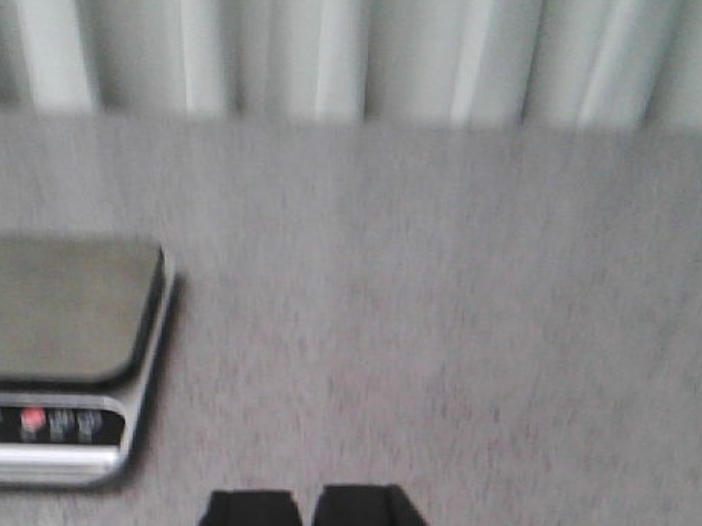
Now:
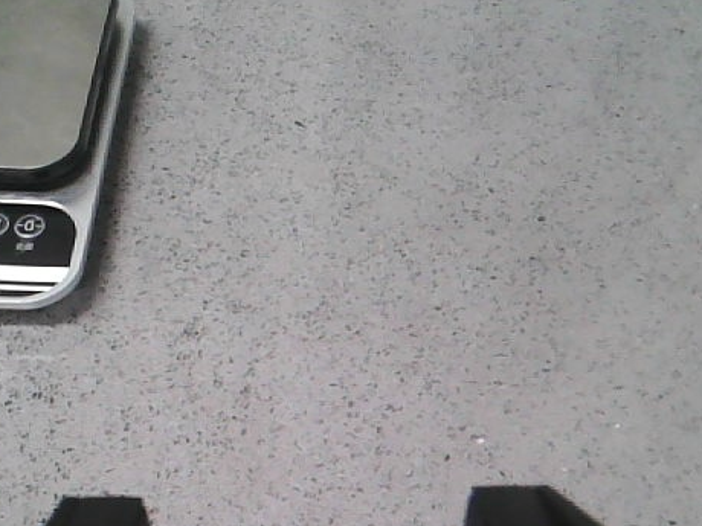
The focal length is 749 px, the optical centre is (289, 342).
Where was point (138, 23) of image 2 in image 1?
[177, 274]
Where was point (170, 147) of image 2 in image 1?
[199, 361]
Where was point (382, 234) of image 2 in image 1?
[368, 425]
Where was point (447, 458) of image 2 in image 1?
out of view
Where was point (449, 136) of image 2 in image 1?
[420, 352]
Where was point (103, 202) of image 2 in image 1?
[145, 403]
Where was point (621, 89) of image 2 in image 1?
[556, 317]
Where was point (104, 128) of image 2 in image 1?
[149, 347]
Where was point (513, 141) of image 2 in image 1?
[471, 355]
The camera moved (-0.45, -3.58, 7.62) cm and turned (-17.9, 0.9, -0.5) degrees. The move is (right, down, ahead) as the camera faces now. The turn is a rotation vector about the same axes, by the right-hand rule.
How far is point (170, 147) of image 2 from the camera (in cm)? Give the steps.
Match in image 1: (199, 361)
Lens distortion: small
Without the rotation = (199, 361) rotated by (17.9, -0.9, 0.5) degrees = (184, 120)
Shift in y = 120 - 147 = -27 px
Pixels from centre = 120 - 342 = -222 px
Depth = (focal length * move down - pixels from centre * move ahead) / shift = (749 * (-3.58) - (-222) * 7.62) / (-27) = (-2681.42 - (-1691.64)) / (-27) = -989.78 / (-27) = 36.7 cm
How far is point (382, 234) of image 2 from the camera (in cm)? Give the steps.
Match in image 1: (368, 425)
Lens distortion: small
Without the rotation = (368, 425) rotated by (17.9, -0.9, 0.5) degrees = (357, 189)
Shift in y = 189 - 234 = -45 px
Pixels from centre = 189 - 342 = -153 px
Depth = (focal length * move down - pixels from centre * move ahead) / shift = (749 * (-3.58) - (-153) * 7.62) / (-45) = (-2681.42 - (-1165.86)) / (-45) = -1515.56 / (-45) = 33.7 cm
